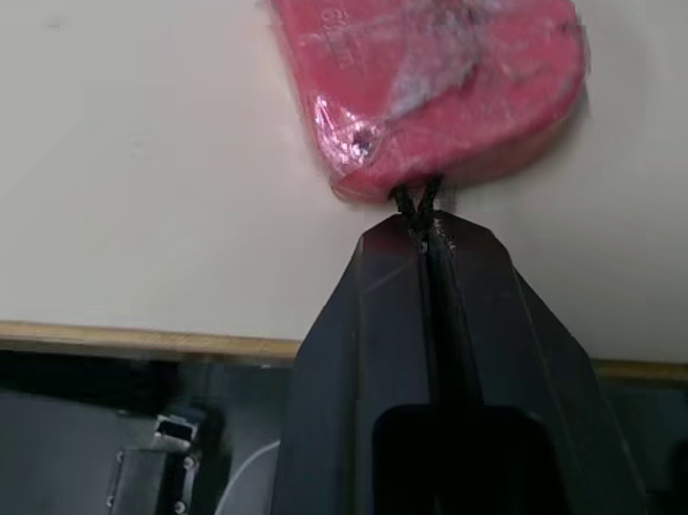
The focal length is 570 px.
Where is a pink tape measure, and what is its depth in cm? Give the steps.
Pixel: (423, 43)
Edge pixels: (291, 79), (576, 15)
Size in pixels = √((576 − 291)² + (79 − 15)²) = 292 px
True size ≈ 5.6 cm
Distance = focal length × true size / size in pixels = 570 × 5.6 / 292 = 10.9 cm
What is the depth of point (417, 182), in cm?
10.0
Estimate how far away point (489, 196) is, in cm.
10.7
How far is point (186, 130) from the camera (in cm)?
11.0
